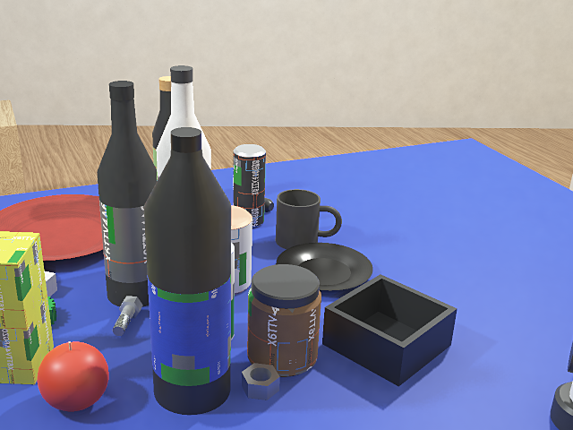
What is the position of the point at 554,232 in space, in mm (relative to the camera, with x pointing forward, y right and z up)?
(1228, 457, -30)

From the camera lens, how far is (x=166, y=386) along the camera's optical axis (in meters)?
0.772

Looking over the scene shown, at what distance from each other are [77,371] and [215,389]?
0.487 feet

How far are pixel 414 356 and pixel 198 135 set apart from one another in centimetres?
37.7

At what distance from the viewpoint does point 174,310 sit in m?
0.723

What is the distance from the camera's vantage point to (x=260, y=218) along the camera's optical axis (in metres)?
1.194

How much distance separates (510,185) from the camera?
1.408m

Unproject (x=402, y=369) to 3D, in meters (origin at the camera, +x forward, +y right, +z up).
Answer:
(0.832, 0.135, -0.179)

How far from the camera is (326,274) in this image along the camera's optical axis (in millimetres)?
1061

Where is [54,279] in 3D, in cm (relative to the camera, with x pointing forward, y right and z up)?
(98.7, -32.4, -8.9)

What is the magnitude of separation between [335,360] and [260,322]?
123 millimetres

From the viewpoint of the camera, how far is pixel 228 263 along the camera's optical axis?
2.415ft

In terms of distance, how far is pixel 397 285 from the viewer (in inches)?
37.03

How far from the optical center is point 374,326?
94.5 cm

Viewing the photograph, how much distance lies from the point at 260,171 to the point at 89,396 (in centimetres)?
51.1

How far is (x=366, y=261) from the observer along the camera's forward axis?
3.550ft
